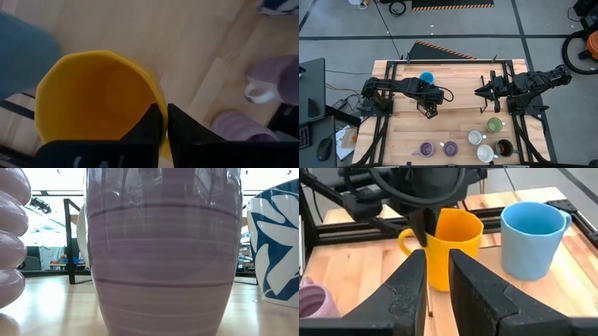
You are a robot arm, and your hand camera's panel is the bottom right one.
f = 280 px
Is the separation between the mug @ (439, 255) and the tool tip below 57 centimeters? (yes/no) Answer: Yes.
